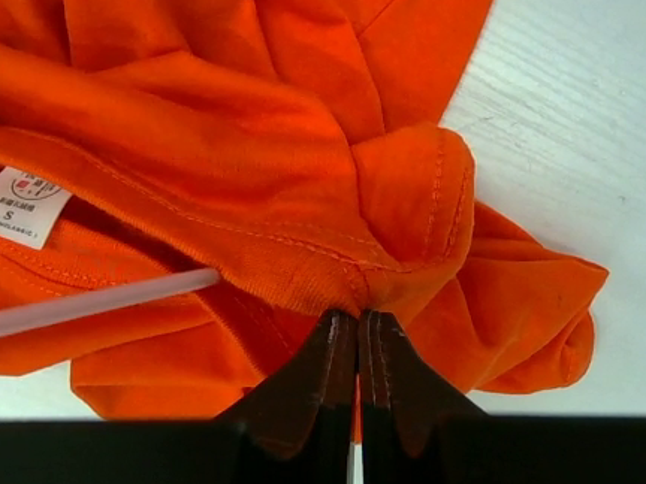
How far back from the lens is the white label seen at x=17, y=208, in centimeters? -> approx. 17.7cm
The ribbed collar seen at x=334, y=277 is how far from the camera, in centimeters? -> approx. 14.8cm
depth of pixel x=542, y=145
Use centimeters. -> approx. 21.5cm
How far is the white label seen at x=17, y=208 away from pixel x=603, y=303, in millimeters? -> approx. 216mm
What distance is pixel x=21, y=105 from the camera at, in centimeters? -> approx. 17.1cm
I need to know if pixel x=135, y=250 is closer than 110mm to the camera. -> no
